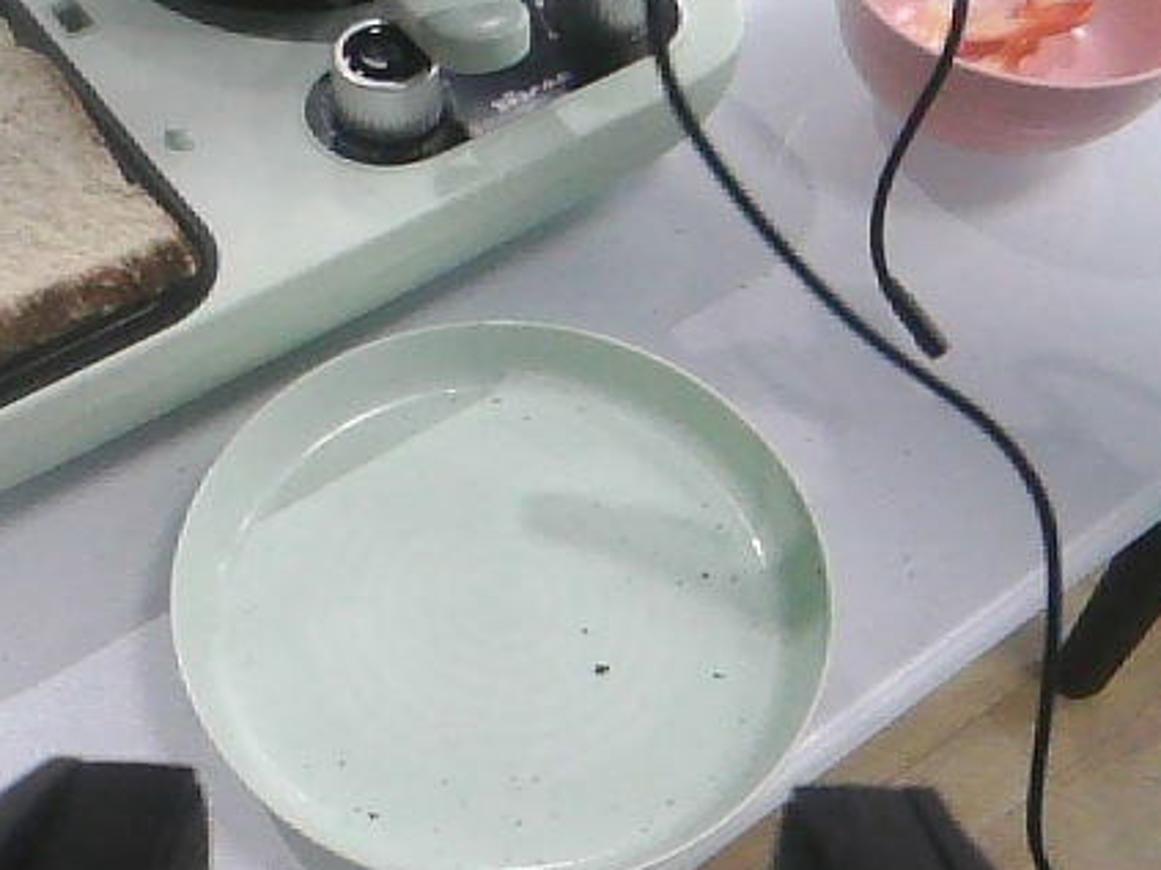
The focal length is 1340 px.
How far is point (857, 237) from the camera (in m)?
0.481
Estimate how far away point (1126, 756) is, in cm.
121.2
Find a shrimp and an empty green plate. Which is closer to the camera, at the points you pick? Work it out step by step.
Shrimp: pixel (1027, 20), depth: about 50.1 cm
Empty green plate: pixel (500, 605), depth: about 39.2 cm
Comparison: 39.2 < 50.1
Closer: empty green plate
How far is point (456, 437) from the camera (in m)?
0.422
